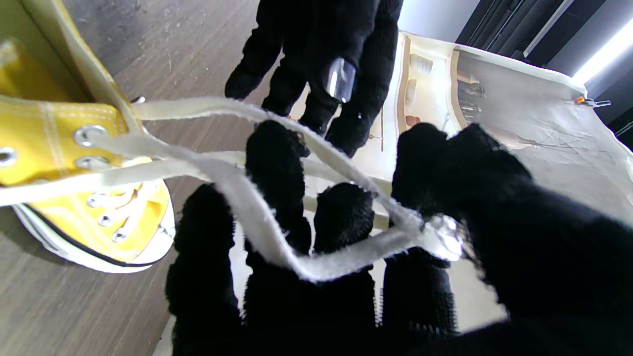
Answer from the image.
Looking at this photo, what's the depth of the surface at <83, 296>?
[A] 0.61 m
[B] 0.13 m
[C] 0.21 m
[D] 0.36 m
C
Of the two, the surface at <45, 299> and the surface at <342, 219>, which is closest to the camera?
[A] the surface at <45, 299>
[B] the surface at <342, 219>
B
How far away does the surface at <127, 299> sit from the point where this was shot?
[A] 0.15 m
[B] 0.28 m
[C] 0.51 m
B
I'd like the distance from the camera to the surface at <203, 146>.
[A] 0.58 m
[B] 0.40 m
B
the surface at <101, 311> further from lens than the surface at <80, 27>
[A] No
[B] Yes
B
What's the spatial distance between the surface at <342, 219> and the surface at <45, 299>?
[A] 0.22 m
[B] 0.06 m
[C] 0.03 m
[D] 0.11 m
A
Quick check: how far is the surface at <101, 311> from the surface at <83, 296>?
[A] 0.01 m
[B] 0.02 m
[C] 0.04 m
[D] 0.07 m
C
